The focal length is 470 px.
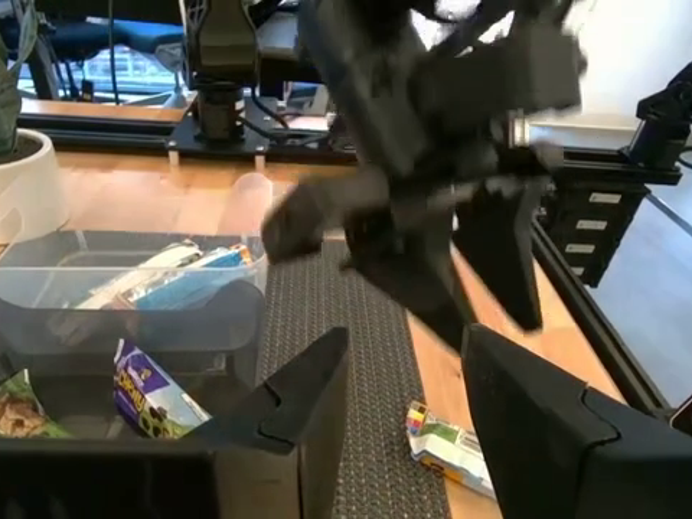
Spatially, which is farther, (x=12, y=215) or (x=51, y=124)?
(x=51, y=124)

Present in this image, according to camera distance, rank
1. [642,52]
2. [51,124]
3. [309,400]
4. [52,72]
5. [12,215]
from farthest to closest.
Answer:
1. [642,52]
2. [52,72]
3. [51,124]
4. [12,215]
5. [309,400]

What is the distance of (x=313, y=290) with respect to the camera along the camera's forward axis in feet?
1.36

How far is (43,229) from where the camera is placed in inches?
17.03

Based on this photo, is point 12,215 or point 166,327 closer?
point 166,327

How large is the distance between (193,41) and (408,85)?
39.4 centimetres

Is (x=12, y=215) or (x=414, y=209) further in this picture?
(x=12, y=215)

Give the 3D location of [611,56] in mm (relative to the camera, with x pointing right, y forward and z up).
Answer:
(1766, 3069, 1343)

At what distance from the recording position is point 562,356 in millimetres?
377

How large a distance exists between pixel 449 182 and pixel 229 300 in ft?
0.52

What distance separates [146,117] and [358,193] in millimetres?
591

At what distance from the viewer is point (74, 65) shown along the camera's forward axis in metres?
2.28

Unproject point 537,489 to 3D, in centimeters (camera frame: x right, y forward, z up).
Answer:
(2.9, 6.9, -3.4)

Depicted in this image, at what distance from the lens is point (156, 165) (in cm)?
58.9

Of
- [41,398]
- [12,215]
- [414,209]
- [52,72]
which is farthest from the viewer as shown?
[52,72]

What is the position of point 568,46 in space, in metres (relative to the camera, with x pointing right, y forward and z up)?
(0.085, 0.176, 0.081)

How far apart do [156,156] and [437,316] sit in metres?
0.51

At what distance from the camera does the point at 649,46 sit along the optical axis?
3034 mm

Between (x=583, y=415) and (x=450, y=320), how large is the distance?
15.4 cm

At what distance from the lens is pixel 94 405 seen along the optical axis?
299 millimetres

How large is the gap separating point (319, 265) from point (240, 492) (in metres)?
0.41

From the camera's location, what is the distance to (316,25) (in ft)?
0.75

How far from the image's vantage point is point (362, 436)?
0.30 m
